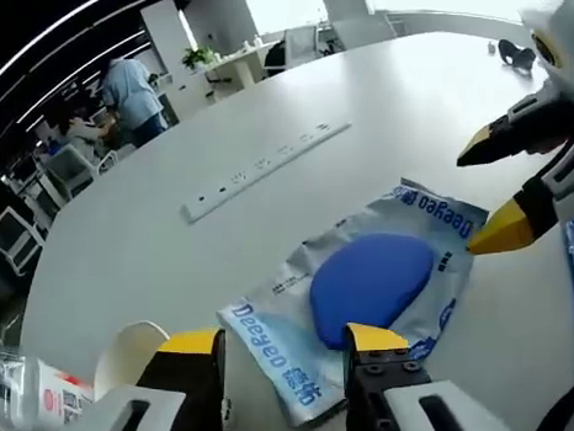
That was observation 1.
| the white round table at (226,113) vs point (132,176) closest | point (132,176) |
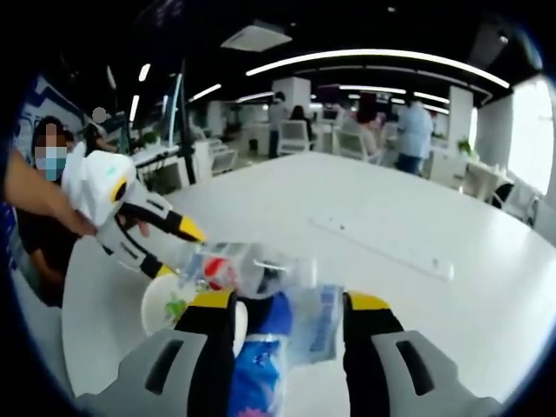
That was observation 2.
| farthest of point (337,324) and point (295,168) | point (295,168) |
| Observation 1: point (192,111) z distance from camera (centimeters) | 264 |
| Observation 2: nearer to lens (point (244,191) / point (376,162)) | point (244,191) |
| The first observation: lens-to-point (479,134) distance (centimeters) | 16 |
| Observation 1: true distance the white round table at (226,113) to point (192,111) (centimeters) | 234 |
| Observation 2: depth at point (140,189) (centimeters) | 18 |
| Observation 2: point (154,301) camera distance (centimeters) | 11 |
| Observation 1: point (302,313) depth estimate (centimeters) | 18 |
